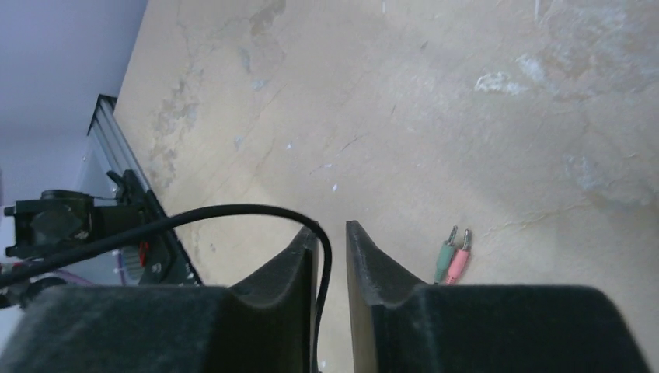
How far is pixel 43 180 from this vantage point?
0.674 metres

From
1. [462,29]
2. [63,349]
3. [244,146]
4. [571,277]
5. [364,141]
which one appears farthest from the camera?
[244,146]

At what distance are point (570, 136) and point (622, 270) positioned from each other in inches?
3.18

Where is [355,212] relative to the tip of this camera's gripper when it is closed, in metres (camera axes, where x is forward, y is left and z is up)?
(0.144, -0.019, -0.003)

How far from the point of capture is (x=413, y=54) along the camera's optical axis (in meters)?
0.262

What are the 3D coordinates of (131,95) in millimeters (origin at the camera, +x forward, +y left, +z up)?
(570, 348, 164)

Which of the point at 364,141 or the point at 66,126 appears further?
the point at 66,126

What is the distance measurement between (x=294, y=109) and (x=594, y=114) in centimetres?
24.3

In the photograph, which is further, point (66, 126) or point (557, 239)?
point (66, 126)

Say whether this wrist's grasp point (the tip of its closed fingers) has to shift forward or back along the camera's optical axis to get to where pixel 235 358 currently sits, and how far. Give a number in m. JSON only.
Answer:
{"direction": "back", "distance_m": 0.109}

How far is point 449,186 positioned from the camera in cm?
24.5

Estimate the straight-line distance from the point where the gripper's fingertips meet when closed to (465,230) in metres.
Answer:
0.128

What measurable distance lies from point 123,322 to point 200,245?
1.448ft

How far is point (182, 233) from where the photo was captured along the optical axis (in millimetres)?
468

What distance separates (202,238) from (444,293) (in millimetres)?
446

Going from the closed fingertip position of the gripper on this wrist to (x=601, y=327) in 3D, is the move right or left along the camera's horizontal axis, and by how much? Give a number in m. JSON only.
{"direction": "right", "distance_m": 0.027}

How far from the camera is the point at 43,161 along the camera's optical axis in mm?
652

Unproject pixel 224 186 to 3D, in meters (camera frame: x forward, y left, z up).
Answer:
(0.407, 0.134, 0.006)

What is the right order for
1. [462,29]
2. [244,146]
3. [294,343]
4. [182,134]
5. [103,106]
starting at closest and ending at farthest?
[294,343] < [462,29] < [244,146] < [182,134] < [103,106]

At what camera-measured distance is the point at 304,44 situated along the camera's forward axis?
0.330 m

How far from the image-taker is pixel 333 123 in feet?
1.010

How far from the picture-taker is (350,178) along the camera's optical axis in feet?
0.975

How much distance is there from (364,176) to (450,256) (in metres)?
0.095

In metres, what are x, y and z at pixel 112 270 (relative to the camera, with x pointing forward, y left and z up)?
(0.594, 0.397, -0.138)

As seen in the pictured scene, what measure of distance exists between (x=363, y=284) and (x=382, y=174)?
20.4 centimetres

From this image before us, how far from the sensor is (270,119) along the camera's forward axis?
360 millimetres
